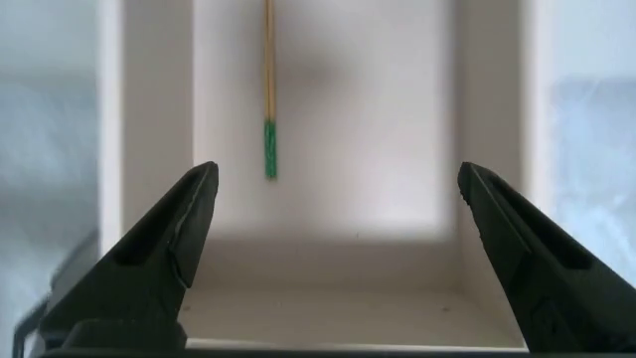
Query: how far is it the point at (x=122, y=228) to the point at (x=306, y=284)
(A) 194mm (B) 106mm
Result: (A)
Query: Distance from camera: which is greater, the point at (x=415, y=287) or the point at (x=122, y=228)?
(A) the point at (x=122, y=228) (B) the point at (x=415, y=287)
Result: (B)
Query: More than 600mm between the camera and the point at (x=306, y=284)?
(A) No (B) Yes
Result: (A)
